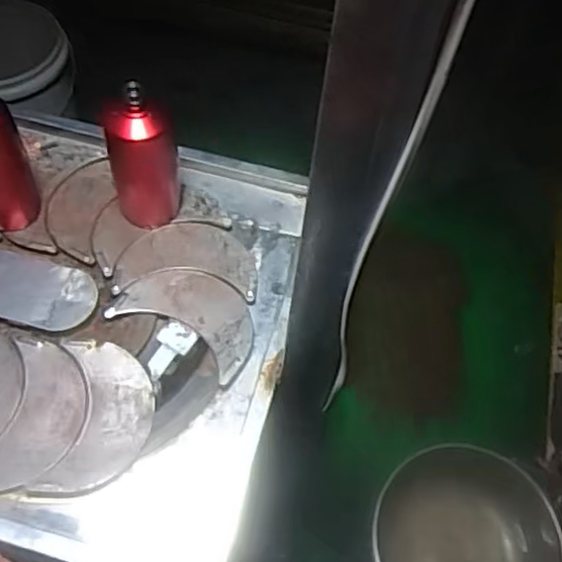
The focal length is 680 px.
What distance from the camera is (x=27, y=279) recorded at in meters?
0.83

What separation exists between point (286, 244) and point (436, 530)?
709 millimetres

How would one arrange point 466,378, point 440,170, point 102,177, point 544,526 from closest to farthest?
point 102,177, point 544,526, point 466,378, point 440,170

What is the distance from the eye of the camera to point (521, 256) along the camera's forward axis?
1.71 metres

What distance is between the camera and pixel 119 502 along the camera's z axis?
72.4cm

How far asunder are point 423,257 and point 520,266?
0.24 metres

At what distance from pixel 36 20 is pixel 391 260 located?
1.00 meters

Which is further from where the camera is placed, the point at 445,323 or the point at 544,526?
the point at 445,323

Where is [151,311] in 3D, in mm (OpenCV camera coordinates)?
(-159, 37, 838)

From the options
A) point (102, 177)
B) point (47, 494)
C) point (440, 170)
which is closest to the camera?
point (47, 494)

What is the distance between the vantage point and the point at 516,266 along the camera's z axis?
5.608 feet

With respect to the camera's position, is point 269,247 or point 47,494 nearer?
point 47,494

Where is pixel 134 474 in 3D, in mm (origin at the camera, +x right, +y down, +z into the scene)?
(-157, 208, 746)

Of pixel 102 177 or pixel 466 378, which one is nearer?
pixel 102 177

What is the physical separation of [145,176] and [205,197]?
8.6 cm

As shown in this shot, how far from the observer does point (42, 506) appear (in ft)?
2.34

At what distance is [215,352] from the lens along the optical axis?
2.657ft

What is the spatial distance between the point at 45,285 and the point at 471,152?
4.108ft

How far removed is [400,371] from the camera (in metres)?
1.61

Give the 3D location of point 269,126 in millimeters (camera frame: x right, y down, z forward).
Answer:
(-34, -450, 1969)

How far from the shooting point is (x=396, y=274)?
5.673 feet

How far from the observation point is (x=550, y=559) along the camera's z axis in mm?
1191

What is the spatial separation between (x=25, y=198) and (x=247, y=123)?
3.852ft
